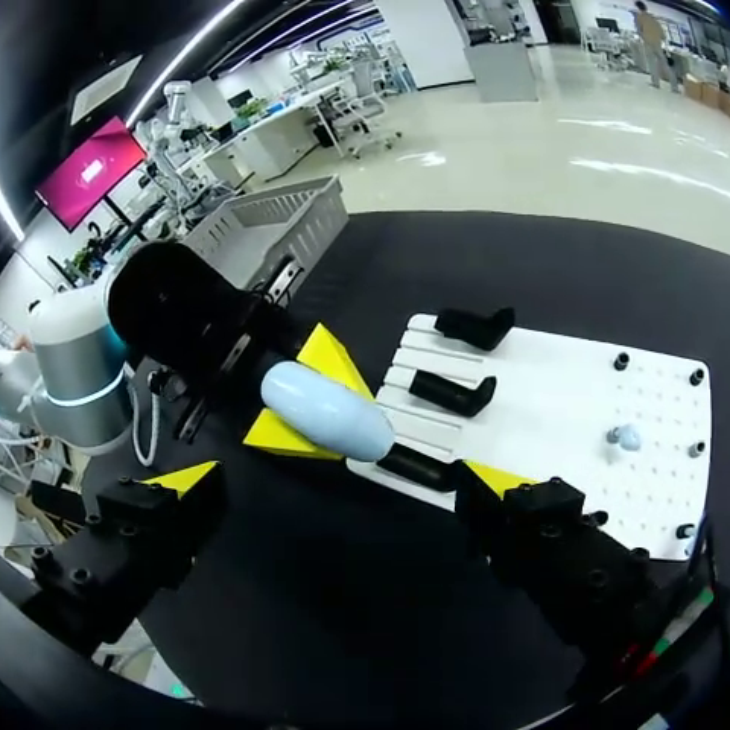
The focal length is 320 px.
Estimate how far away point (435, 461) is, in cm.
20.7
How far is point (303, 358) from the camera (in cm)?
14.3
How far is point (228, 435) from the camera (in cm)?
32.9
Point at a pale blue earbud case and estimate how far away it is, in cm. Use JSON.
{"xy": [327, 412], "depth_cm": 10.7}
